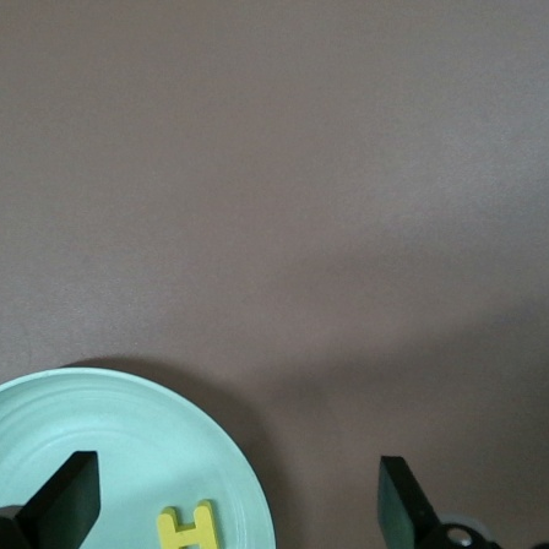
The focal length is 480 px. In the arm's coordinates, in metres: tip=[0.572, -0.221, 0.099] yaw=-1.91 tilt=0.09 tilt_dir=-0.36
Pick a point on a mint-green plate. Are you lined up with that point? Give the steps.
Mint-green plate: at (166, 456)
Going straight down, the gripper lands at: (251, 410)
Gap right in the picture ≈ -0.049 m
Gap up in the picture ≈ -0.025 m
Picture right, in the arm's axes = (cos(yaw), sin(yaw)) = (cos(-1.91), sin(-1.91)) = (-0.333, -0.943)
Picture up, in the arm's axes = (-sin(yaw), cos(yaw)) = (0.943, -0.333)
Move = gap right × picture right + gap up × picture up = -0.049 × (-0.333, -0.943) + (-0.025) × (0.943, -0.333) = (-0.007, 0.055) m
Goal = tip + move = (0.572, -0.221) + (-0.007, 0.055) = (0.565, -0.166) m
Distance to move = √((-0.007)² + 0.055²) = 0.055 m
Lined up (within 0.02 m)? 0.055 ≥ 0.02, so no
